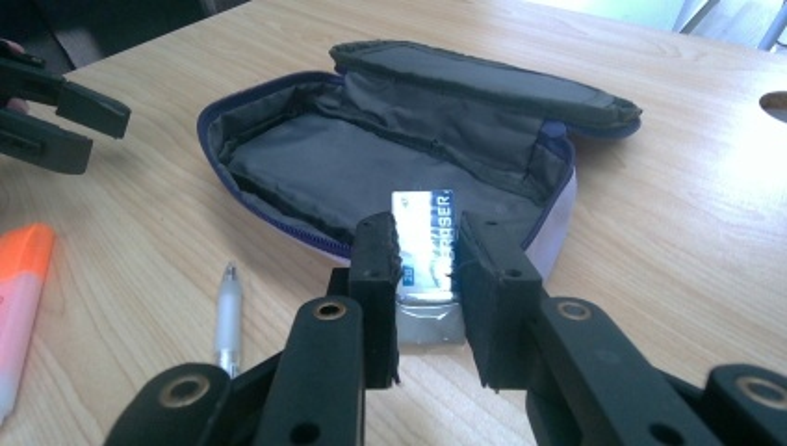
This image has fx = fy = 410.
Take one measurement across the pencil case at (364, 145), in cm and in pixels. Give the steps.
True span ≈ 21.8 cm
Opposite edges: (206, 108), (575, 196)
Span in pixels = √((575 − 206)² + (196 − 108)²) = 379 px
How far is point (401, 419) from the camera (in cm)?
16.5
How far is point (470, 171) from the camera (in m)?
0.250
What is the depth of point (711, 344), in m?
0.176
